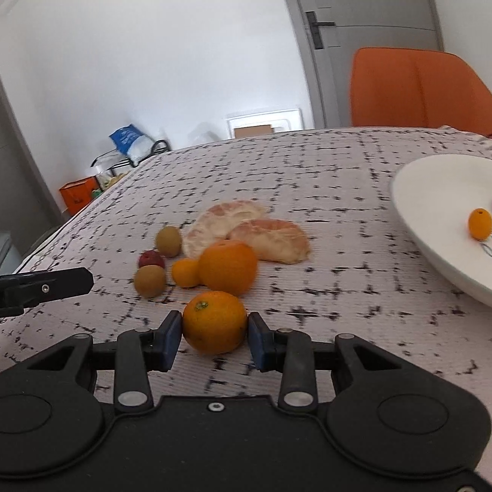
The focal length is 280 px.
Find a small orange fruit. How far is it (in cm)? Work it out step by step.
Position in the image: (186, 275)
Opposite edges: (183, 258), (187, 287)
Apparent span = √((187 - 183)² + (287 - 258)²) = 29 px
Physical span ≈ 2.2 cm
Depth = focal length × physical span / apparent span = 280 × 2.2 / 29 = 21.2 cm
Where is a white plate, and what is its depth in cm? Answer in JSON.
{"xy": [436, 192], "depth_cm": 19.8}
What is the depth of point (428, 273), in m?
0.159
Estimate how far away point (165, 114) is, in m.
1.792
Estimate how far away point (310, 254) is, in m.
0.213
